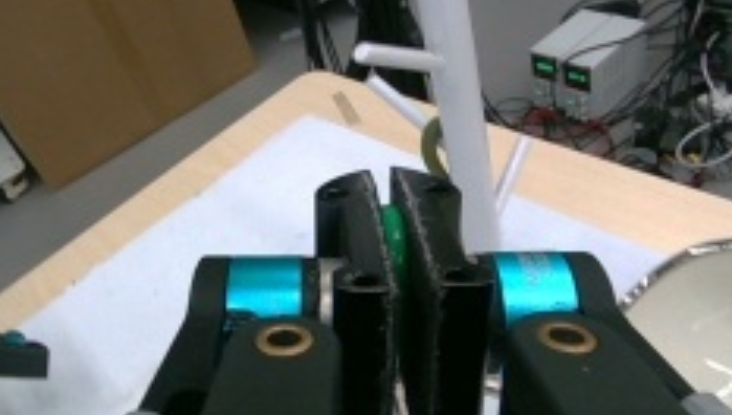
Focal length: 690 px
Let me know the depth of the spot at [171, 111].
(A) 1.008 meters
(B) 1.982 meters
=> B
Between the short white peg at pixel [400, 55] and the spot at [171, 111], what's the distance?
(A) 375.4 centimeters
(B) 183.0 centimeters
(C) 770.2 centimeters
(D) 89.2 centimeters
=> B
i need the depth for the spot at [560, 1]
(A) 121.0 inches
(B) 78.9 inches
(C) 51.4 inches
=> B
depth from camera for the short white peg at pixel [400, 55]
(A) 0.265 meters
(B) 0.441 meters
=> A
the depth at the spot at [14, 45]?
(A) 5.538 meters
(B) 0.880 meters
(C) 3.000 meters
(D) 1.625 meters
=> D
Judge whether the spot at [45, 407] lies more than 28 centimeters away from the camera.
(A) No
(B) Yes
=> B
